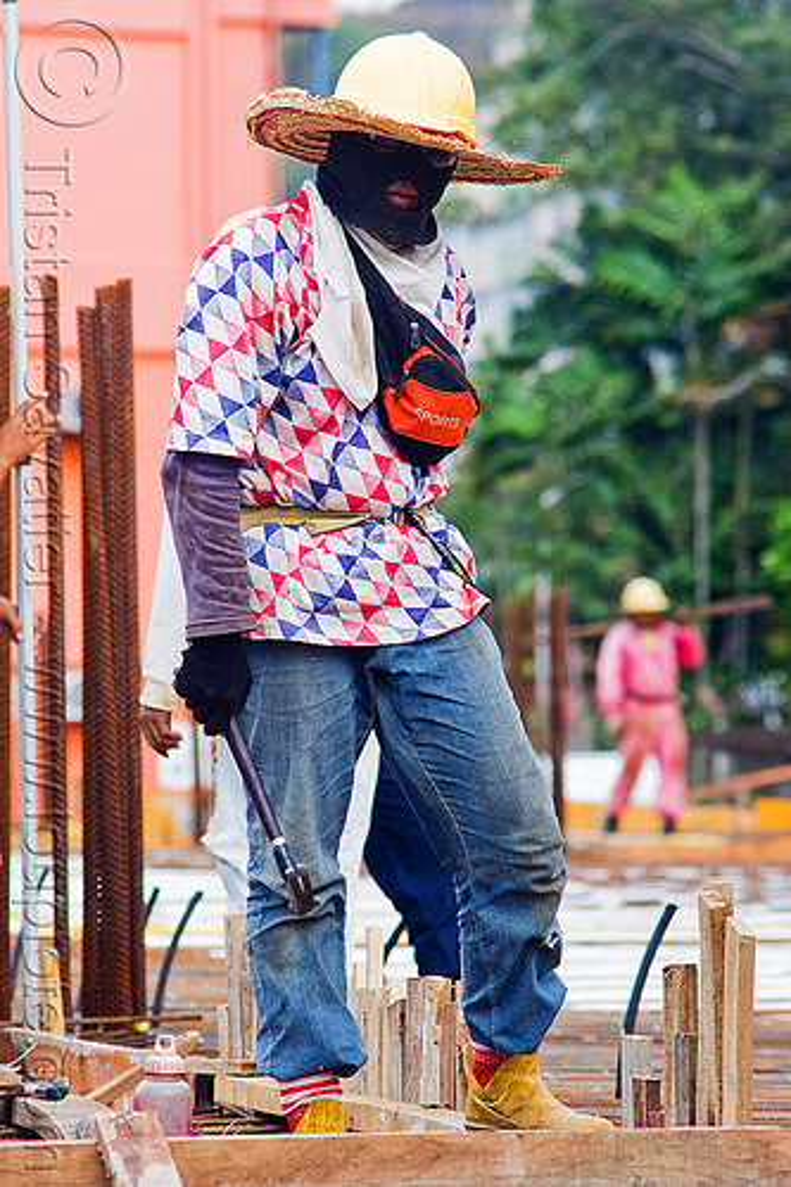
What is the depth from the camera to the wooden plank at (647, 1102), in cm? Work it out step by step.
Edges: (645, 1077), (648, 1128)
Physical span across the view ~ 7.9 cm
Span in pixels = sqrt((648 - 645)**2 + (1128 - 1077)**2) = 51 px
Focal length ~ 4230 px
Depth = focal length * physical span / span in pixels = 4230 * 7.9 / 51 = 655.2 cm
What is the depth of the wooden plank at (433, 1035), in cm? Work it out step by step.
Edges: (436, 978), (434, 1107)
Physical span across the view ~ 23.0 cm
Span in pixels = sqrt((436 - 434)**2 + (1107 - 978)**2) = 129 px
Depth = focal length * physical span / span in pixels = 4230 * 23.0 / 129 = 754.2 cm
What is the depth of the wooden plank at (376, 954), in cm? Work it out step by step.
Edges: (374, 926), (374, 989)
Physical span across the view ~ 12.8 cm
Span in pixels = 989 - 926 = 63 px
Depth = focal length * physical span / span in pixels = 4230 * 12.8 / 63 = 859.4 cm
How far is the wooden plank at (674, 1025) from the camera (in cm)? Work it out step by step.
Edges: (674, 964), (674, 1125)
Physical span across the view ~ 24.6 cm
Span in pixels = 1125 - 964 = 161 px
Depth = focal length * physical span / span in pixels = 4230 * 24.6 / 161 = 646.3 cm
